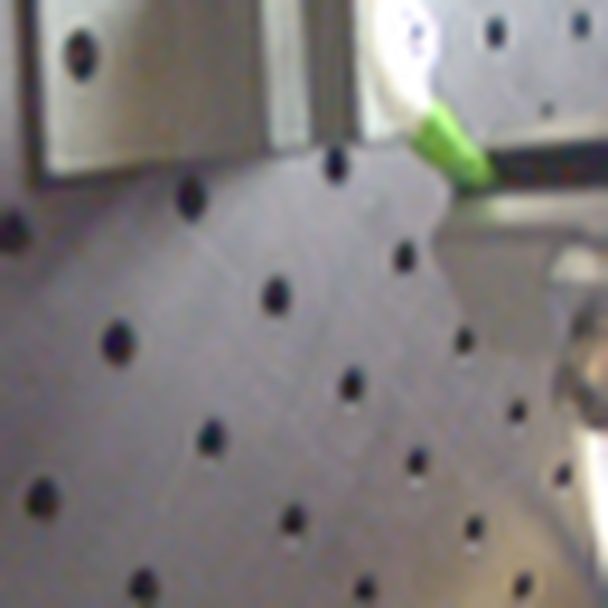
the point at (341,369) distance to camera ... 20.4 centimetres
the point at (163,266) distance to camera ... 17.7 centimetres
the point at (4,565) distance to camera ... 16.1 centimetres
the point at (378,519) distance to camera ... 21.3 centimetres
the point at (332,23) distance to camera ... 17.1 centimetres
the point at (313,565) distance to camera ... 20.3 centimetres
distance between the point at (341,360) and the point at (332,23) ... 5.7 centimetres
